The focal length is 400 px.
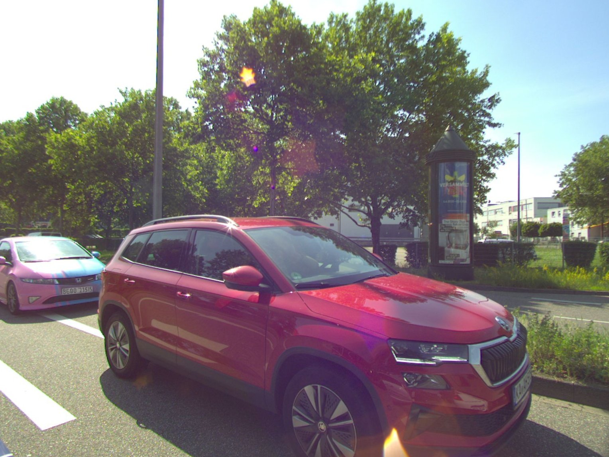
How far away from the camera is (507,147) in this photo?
2586cm

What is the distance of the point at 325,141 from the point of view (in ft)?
62.1

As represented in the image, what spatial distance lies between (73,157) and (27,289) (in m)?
23.3

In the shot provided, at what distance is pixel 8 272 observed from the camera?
7259 mm

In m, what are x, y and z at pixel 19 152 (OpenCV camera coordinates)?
(-25.79, -6.70, 34.78)

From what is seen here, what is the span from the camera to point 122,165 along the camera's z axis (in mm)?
25967

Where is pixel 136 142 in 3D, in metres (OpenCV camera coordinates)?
(-12.30, -6.15, 28.61)

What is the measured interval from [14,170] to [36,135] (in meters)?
5.13

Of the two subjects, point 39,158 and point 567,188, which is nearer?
point 39,158

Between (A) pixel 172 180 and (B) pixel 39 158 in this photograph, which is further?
(B) pixel 39 158

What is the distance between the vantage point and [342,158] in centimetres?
1847

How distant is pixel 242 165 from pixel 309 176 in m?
3.76

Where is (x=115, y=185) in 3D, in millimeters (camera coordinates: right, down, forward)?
(-14349, -3173, 29530)

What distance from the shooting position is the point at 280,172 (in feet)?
63.1

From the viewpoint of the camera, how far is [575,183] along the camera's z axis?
73.7 metres

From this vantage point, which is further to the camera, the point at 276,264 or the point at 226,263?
the point at 226,263

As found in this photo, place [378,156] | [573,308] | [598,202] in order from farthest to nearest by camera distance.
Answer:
1. [598,202]
2. [378,156]
3. [573,308]

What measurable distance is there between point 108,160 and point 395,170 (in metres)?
17.7

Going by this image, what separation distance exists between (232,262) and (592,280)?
12065mm

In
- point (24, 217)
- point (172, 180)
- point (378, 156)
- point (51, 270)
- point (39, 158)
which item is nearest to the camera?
point (51, 270)

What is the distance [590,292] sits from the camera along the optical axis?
37.6ft

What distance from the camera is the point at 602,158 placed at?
6982 cm

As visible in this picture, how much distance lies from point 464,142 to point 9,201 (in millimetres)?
54422
